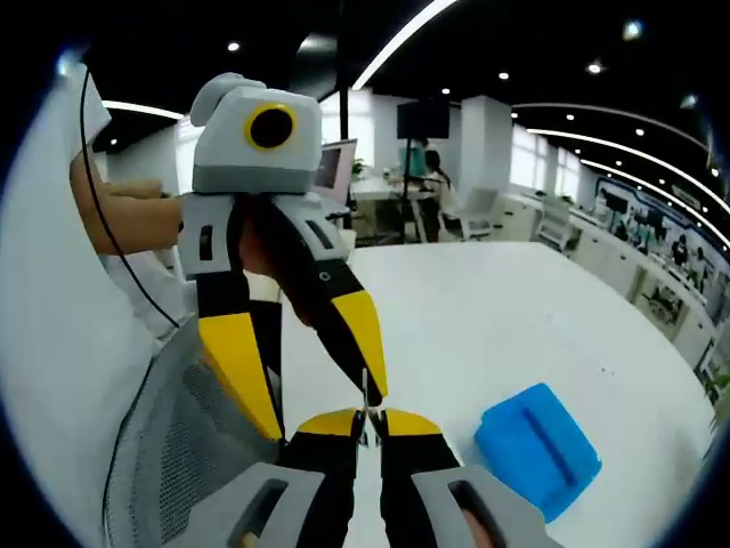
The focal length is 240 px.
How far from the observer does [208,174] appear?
9.6 cm

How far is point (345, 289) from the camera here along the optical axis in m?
0.116

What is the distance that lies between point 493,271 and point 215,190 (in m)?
0.725

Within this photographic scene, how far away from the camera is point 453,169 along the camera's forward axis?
4.230 metres

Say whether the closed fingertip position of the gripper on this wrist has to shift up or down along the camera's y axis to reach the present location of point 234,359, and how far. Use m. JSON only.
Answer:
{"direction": "up", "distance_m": 0.036}

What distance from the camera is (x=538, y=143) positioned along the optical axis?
3823mm

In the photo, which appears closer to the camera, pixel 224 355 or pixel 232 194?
pixel 224 355

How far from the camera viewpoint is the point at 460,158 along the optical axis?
4117 mm

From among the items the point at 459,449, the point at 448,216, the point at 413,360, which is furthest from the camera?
the point at 448,216

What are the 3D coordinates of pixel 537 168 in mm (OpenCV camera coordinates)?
(4032, -2914, 4132)

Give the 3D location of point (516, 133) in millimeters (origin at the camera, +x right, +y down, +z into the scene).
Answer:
(3253, -3473, 3708)

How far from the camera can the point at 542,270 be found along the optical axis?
693 millimetres

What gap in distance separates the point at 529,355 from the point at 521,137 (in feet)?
19.140

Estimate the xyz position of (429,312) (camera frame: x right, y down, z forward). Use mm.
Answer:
(126, 44, 484)

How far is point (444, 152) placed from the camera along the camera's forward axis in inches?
159.96

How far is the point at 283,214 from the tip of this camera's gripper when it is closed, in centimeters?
11.8

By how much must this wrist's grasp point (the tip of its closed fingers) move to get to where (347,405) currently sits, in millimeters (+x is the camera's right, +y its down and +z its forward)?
(-32, 93, 174)

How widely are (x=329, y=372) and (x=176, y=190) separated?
4845mm

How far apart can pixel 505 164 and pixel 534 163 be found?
1.617 metres

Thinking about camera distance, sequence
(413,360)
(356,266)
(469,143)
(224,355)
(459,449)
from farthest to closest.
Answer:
(469,143) > (356,266) > (413,360) > (459,449) > (224,355)

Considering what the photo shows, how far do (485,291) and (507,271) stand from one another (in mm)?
185

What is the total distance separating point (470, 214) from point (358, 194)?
1069 millimetres

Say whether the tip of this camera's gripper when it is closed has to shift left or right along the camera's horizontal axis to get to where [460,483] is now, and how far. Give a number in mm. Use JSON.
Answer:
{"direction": "right", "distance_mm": 21}

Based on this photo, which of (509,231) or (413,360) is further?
(509,231)

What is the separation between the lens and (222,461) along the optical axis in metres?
0.183

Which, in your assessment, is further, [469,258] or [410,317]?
[469,258]

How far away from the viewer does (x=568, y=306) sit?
49.7 cm
